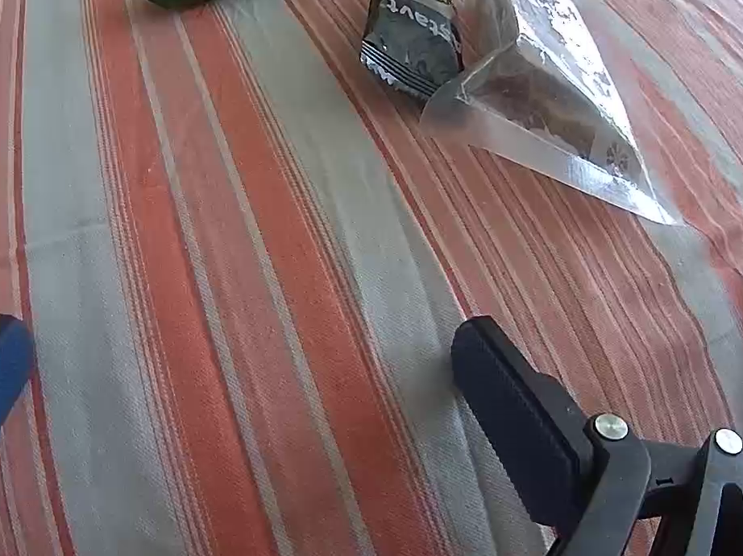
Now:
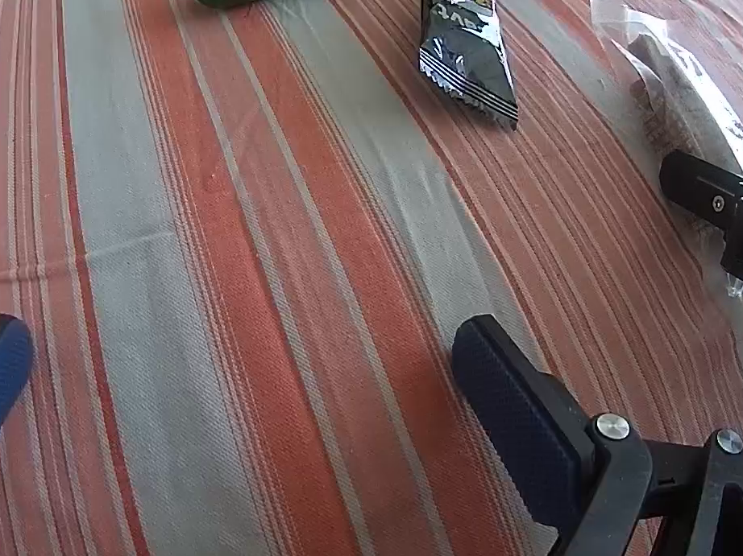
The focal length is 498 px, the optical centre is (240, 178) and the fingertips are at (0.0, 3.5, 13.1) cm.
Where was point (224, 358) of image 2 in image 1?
[147, 347]
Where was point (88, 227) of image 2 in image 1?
[29, 219]
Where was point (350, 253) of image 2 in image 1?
[279, 247]
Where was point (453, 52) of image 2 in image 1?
[401, 46]
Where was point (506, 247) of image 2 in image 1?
[447, 244]
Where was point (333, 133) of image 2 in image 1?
[272, 128]
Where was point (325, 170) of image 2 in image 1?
[261, 165]
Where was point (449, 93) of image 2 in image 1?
[396, 88]
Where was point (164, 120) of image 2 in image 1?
[109, 117]
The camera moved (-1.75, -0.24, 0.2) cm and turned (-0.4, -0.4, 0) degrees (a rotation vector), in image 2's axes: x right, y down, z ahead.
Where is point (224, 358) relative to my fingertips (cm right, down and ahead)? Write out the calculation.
Match in image 1: (147, 347)
Lens distortion: small
With the camera's turn undone = (147, 347) rotated by (0.4, 0.4, 0) degrees = (151, 343)
Disparity in x = 151 - 224 = -73 px
Pixels from centre = 151 - 240 = -89 px
Depth = (focal length · move right - pixels from centre · move ahead) / disparity = (498 · (-1.75) - (-89) · 0.2) / (-73) = (-871.5 - (-17.8)) / (-73) = -853.7 / (-73) = 11.7 cm
Right of the camera ≈ -0.4 cm
Down from the camera ≈ 4.4 cm
From the fingertips = (right, down, depth) - fingertips = (-0.4, 4.4, 11.7) - (0.0, 3.5, 13.1) = (-0.4, 0.9, -1.4) cm
Between the fingers? yes
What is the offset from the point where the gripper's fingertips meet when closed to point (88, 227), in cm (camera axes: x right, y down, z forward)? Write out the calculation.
Match in image 1: (29, 219)
Lens distortion: too large to triangulate
Depth ≈ 13.1 cm
Right of the camera = (x - centre x) · depth / focal length = (88 - 240) · 13.1 / 498 = -4.0 cm
Down from the camera = (y - centre y) · depth / focal length = (227 - 178) · 13.1 / 498 = 1.3 cm
From the fingertips = (right, down, depth) - fingertips = (-4.0, 1.3, 13.1) - (0.0, 3.5, 13.1) = (-4.0, -2.2, 0.0) cm
Between the fingers? no
